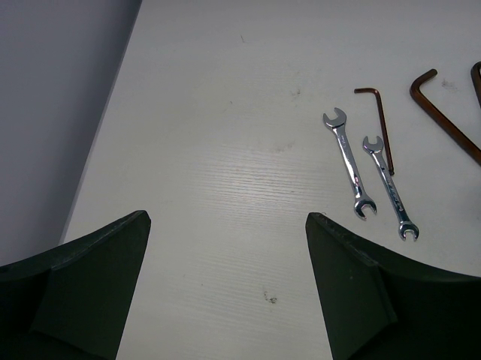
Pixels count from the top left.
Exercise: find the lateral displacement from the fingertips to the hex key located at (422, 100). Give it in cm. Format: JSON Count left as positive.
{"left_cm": -23.8}
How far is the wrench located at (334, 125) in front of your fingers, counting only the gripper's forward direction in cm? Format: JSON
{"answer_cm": 22.1}
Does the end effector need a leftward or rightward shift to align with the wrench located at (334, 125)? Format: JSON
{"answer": "right"}
